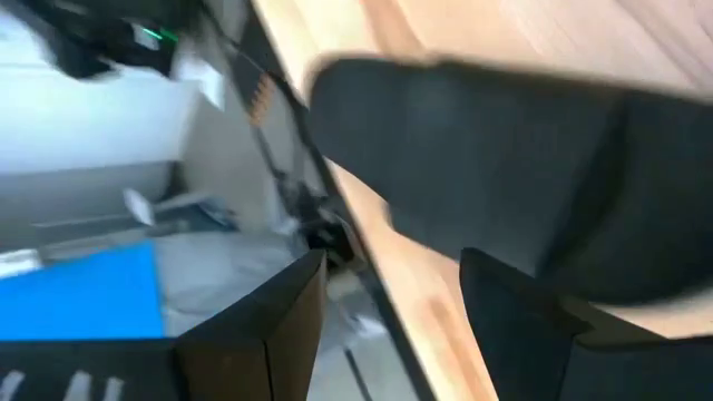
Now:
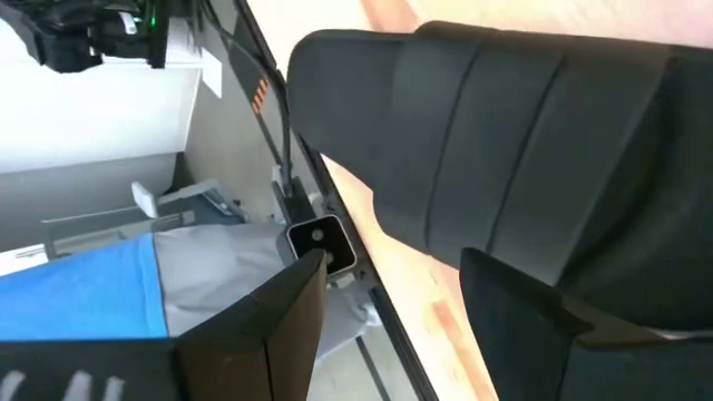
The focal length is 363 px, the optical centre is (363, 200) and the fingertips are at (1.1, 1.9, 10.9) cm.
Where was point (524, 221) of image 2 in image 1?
[508, 219]
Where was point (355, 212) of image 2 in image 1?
[358, 216]
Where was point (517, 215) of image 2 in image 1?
[503, 215]
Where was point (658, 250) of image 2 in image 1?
[617, 244]
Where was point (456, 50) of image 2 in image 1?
[459, 82]
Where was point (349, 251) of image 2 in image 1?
[350, 251]
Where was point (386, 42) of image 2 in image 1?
[400, 72]
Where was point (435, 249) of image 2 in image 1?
[435, 242]
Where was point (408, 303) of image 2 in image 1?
[407, 299]
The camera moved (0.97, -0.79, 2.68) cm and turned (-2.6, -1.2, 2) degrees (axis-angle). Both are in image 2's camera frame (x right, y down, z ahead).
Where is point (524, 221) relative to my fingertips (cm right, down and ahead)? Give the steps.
Match in image 1: (508, 219)
Lens distortion: small
Without the rotation = (508, 219) rotated by (2.6, 1.2, -2) degrees = (517, 197)
Parallax in y = 197 - 221 = -24 px
Pixels from centre = 197 - 200 = -3 px
Depth = (focal length * move down - pixels from centre * move ahead) / parallax = (363 * (-0.79) - (-3) * 2.68) / (-24) = (-286.77 - (-8.04)) / (-24) = -278.73 / (-24) = 11.6 cm
Right of the camera = (x - centre x) * depth / focal length = (524 - 363) * 11.6 / 363 = 5.1 cm
Down from the camera = (y - centre y) * depth / focal length = (221 - 200) * 11.6 / 363 = 0.7 cm
From the fingertips = (right, down, depth) - fingertips = (5.1, 0.7, 11.6) - (1.1, 1.9, 10.9) = (4.0, -1.2, 0.7) cm
Between the fingers? maybe
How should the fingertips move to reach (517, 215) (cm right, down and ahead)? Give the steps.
Match in image 1: (503, 215)
Lens distortion: small
Without the rotation = (503, 215) rotated by (2.6, 1.2, -2) degrees = (512, 194)
Parallax in y = 194 - 215 = -21 px
Pixels from centre = 194 - 200 = -6 px
Depth = (focal length * move down - pixels from centre * move ahead) / parallax = (363 * (-0.79) - (-6) * 2.68) / (-21) = (-286.77 - (-16.08)) / (-21) = -270.69 / (-21) = 12.9 cm
Right of the camera = (x - centre x) * depth / focal length = (517 - 363) * 12.9 / 363 = 5.5 cm
Down from the camera = (y - centre y) * depth / focal length = (215 - 200) * 12.9 / 363 = 0.5 cm
From the fingertips = (right, down, depth) - fingertips = (5.5, 0.5, 12.9) - (1.1, 1.9, 10.9) = (4.4, -1.4, 2.0) cm
Between the fingers? no
